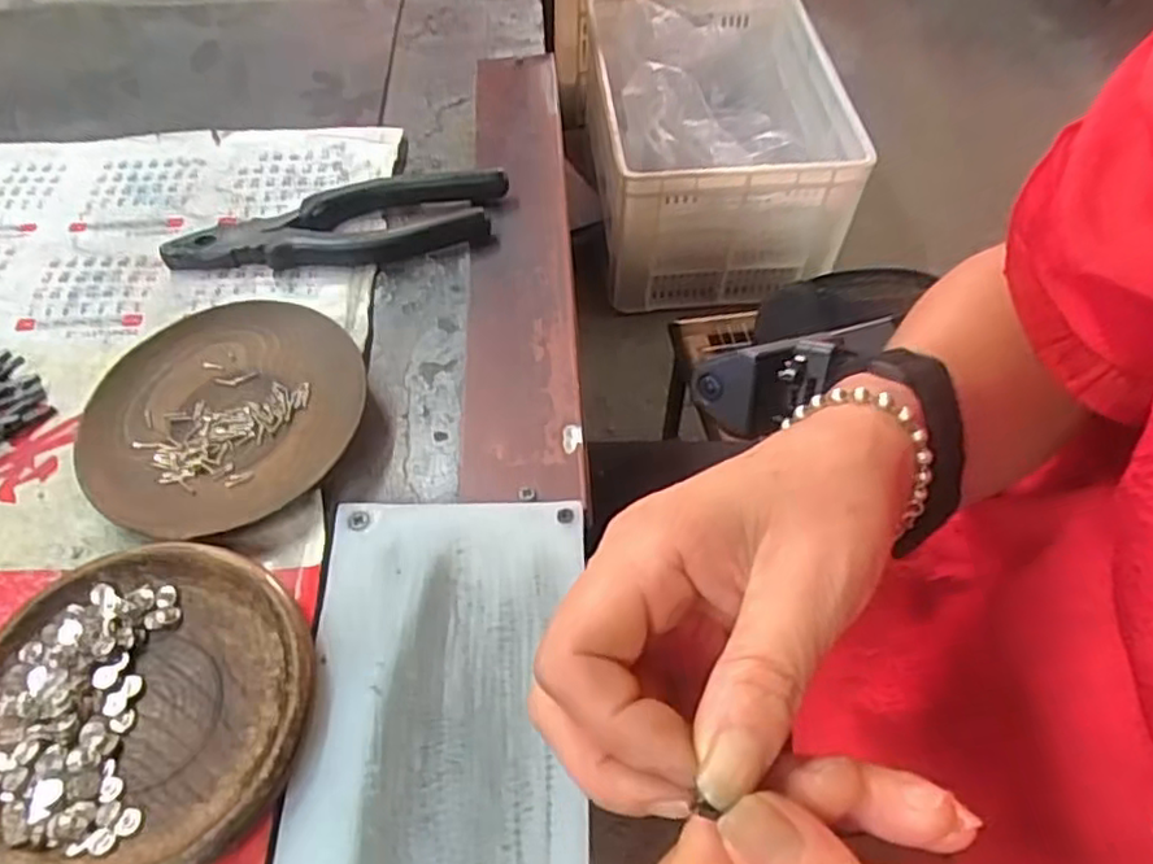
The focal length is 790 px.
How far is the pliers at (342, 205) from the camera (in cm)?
39.5
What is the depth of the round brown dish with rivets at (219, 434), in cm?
33.2
